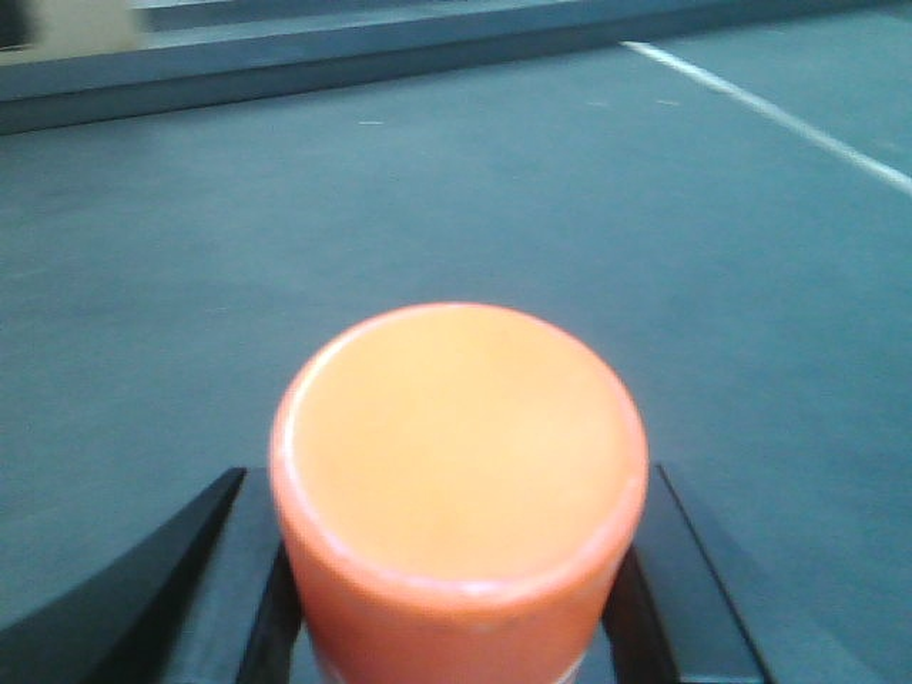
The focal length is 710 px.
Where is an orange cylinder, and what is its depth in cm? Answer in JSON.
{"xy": [459, 472], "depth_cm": 8.7}
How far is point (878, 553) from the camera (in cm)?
42.2
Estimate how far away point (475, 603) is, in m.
0.076
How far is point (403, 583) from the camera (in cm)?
7.7
